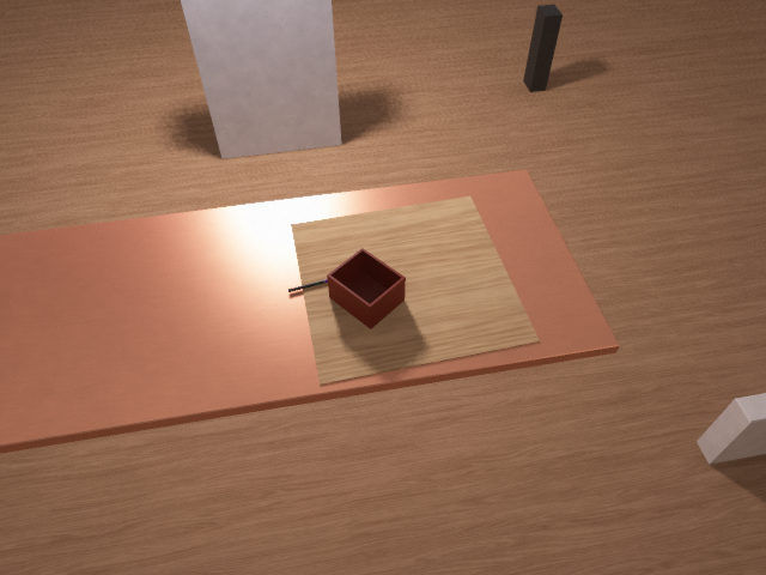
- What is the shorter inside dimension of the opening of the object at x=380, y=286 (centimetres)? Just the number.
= 9
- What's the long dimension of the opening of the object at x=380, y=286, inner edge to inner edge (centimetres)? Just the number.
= 11
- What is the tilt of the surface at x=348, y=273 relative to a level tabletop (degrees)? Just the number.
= 89
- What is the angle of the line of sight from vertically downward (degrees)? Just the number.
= 40
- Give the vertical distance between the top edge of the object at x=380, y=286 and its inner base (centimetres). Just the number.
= 6
